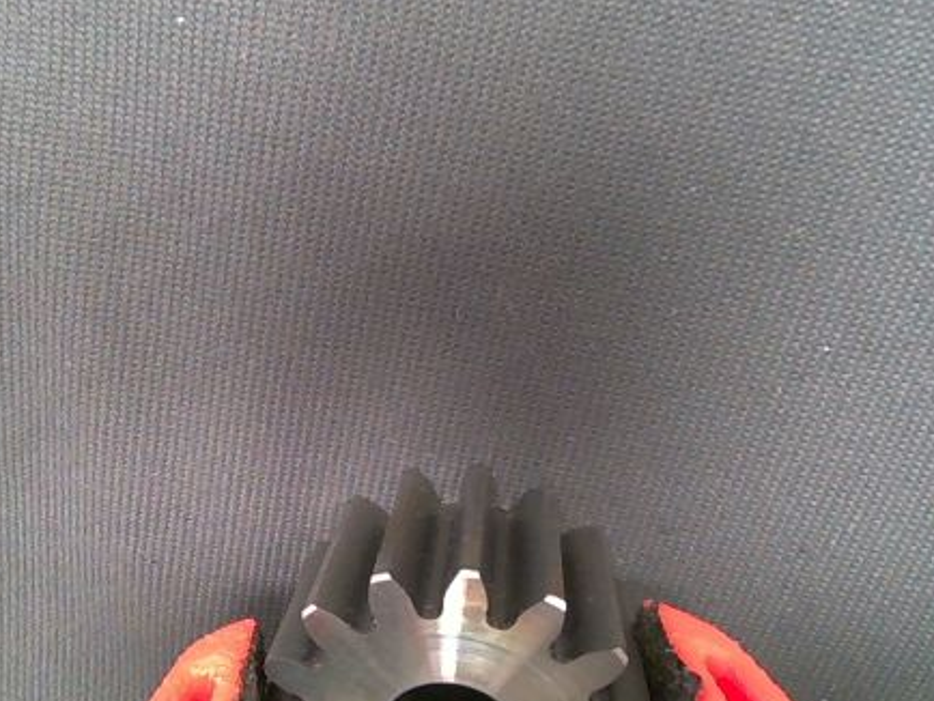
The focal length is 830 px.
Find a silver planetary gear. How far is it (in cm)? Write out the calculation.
Pixel: (457, 678)
Opposite edges: (267, 674), (640, 674)
Apparent span = 640 - 267 = 373 px
Real span ≈ 3.9 cm
Distance from the camera = focal length * real span / apparent span = 830 * 3.9 / 373 = 8.7 cm
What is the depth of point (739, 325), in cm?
9.1
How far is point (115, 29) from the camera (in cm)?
8.8
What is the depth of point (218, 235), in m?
0.096
